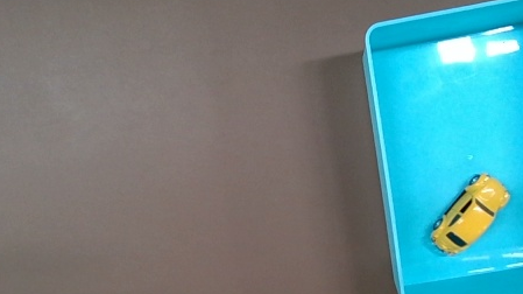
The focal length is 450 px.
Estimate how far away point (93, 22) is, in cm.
54.6
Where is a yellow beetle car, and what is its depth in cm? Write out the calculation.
Pixel: (468, 217)
Opposite edges: (442, 249), (498, 181)
Size in pixels = sqrt((498 - 442)^2 + (249 - 181)^2) = 88 px
True size ≈ 10.7 cm
Distance = focal length * true size / size in pixels = 450 * 10.7 / 88 = 54.7 cm
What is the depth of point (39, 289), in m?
0.607
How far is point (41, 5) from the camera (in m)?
0.545
